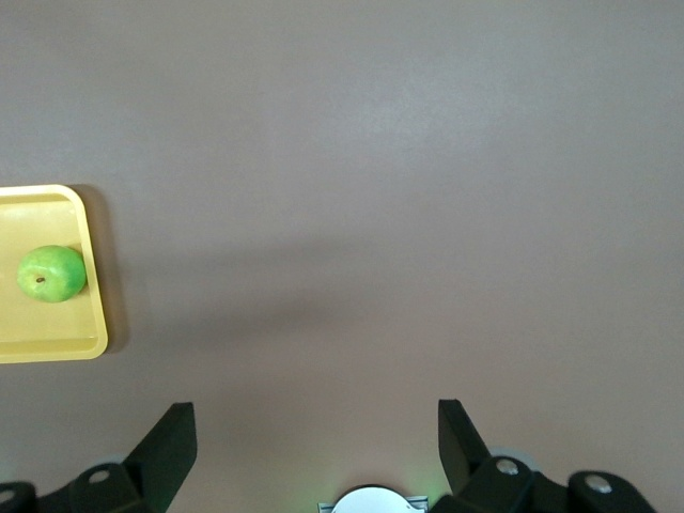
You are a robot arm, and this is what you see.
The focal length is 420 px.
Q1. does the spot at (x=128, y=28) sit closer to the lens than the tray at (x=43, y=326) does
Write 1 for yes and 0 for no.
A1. 1

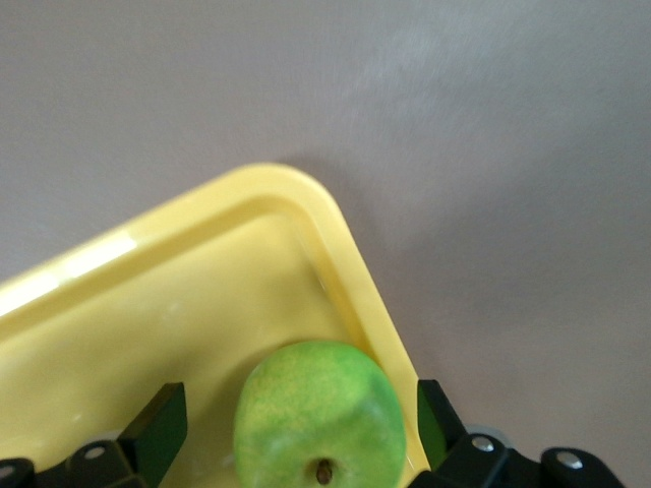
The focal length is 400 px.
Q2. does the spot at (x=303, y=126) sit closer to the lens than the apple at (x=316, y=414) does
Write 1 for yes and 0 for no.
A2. 0

